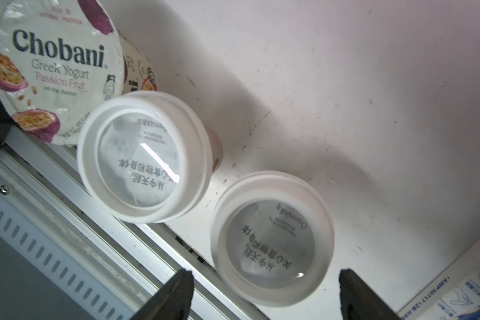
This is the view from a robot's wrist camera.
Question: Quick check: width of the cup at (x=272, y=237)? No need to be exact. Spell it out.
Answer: Seven centimetres.

